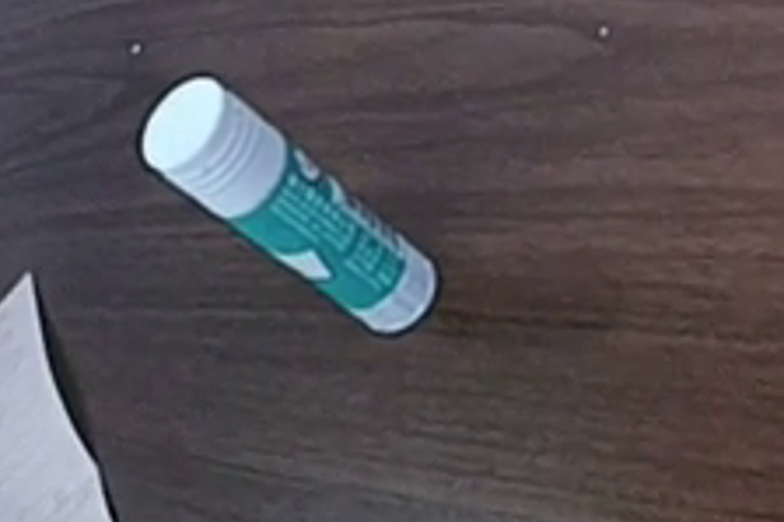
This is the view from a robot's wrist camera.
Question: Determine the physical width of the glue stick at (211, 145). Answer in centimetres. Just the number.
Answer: 2.2

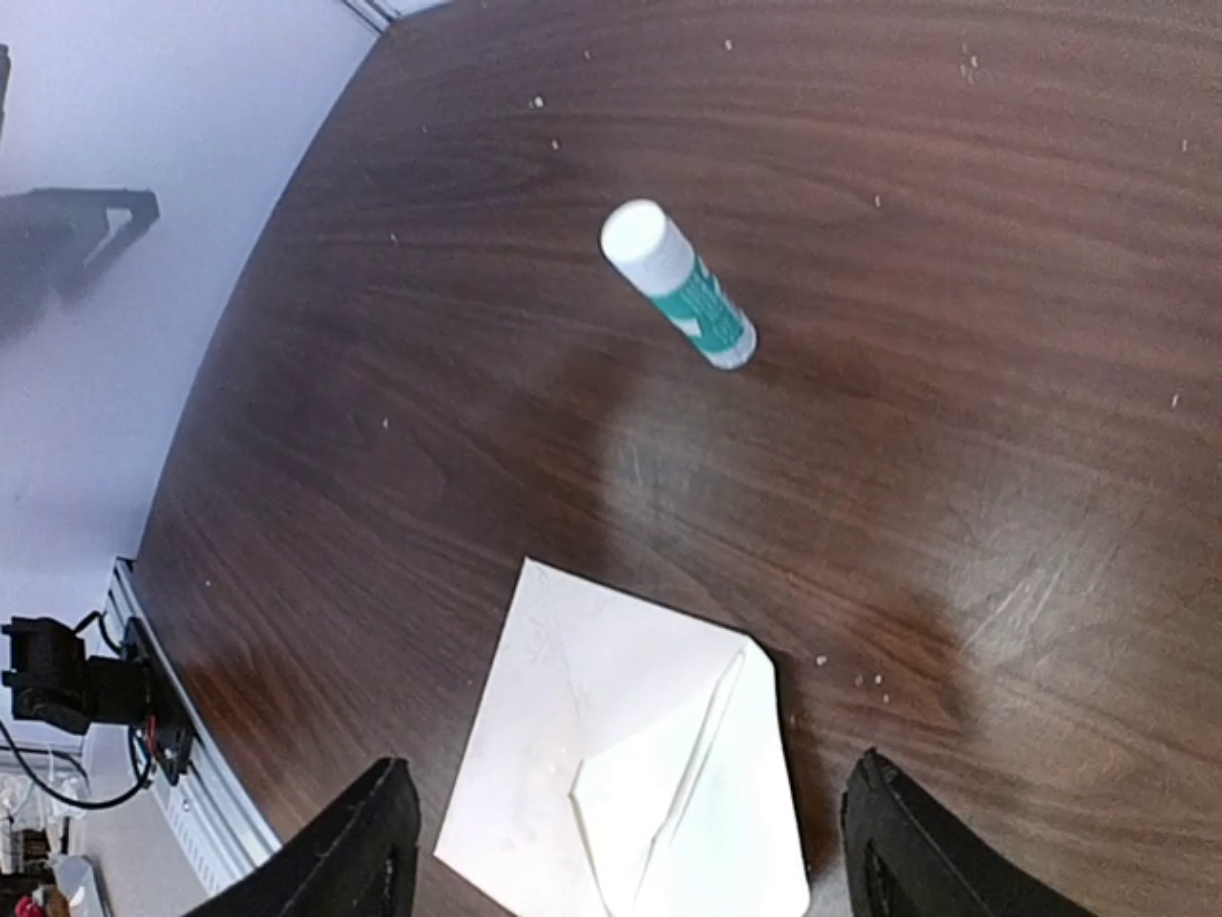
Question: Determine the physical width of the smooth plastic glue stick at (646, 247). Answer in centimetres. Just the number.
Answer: 2.2

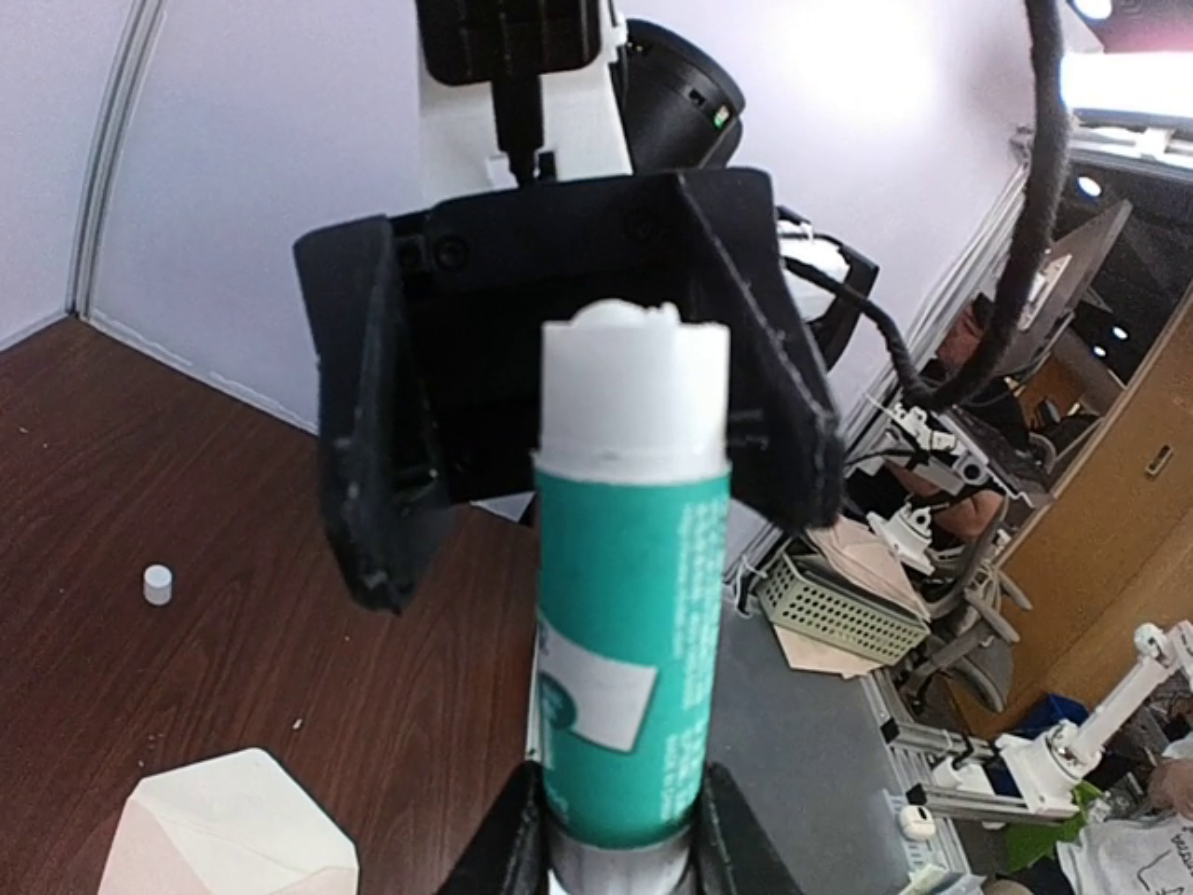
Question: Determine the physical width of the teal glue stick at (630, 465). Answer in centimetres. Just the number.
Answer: 2.0

